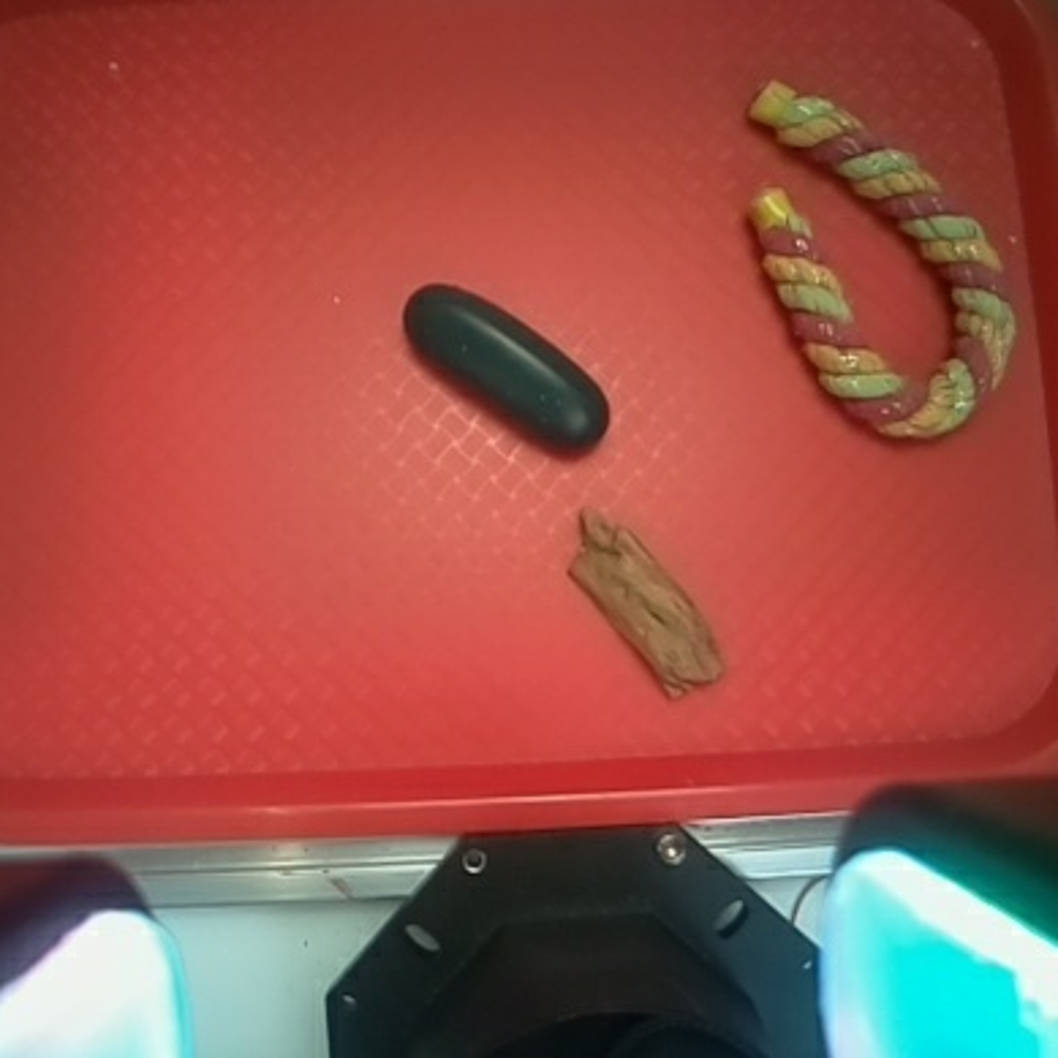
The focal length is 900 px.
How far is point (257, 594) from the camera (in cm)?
28.4
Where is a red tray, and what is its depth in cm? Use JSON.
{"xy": [96, 724], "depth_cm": 28.3}
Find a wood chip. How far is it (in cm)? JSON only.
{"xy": [645, 605], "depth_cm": 27.7}
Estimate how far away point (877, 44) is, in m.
0.298
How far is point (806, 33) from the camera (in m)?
0.298
